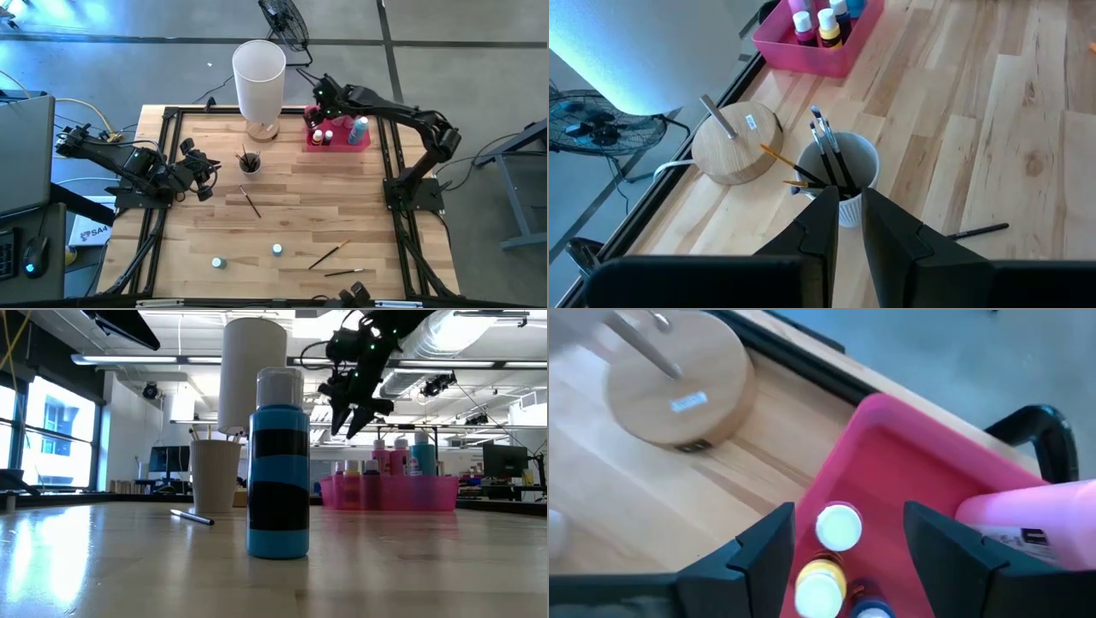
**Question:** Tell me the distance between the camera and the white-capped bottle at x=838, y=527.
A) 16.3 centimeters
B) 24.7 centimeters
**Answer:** A

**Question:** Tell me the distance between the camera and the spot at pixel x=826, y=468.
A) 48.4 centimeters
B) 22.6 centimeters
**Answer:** B

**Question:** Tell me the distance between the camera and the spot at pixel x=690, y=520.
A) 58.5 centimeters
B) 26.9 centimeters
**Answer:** B

